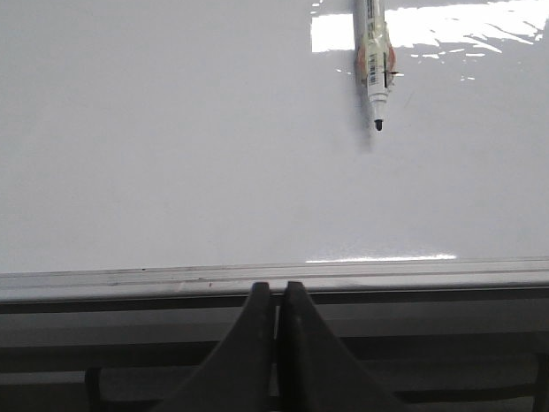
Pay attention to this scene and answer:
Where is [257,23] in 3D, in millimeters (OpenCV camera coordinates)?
(-14, -148, 350)

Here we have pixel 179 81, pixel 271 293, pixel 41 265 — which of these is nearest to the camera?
pixel 271 293

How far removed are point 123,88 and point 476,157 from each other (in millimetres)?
275

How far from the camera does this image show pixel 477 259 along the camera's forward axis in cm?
31.4

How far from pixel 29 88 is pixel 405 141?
0.954 feet

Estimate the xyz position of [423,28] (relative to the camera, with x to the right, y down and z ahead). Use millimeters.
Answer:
(121, -144, 350)

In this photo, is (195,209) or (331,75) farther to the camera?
(331,75)

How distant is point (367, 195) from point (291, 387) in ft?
0.82

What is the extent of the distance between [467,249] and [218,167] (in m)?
0.19

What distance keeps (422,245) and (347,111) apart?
0.375 feet

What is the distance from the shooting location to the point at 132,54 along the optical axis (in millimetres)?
343

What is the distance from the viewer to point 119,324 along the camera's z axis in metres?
0.32

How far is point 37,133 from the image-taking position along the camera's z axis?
0.33 m

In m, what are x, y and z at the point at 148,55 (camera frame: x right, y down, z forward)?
(-0.099, -0.119, 0.343)

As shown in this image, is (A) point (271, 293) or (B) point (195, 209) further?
(B) point (195, 209)

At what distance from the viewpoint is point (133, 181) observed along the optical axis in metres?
0.32

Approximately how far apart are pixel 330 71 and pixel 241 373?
30.4 centimetres

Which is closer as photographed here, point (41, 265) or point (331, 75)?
point (41, 265)

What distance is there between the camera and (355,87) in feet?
1.11

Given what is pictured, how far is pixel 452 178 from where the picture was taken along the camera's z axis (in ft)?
1.07

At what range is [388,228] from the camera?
317mm

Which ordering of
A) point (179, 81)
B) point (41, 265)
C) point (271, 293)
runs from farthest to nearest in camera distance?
point (179, 81), point (41, 265), point (271, 293)

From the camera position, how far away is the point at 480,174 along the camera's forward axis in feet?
1.07
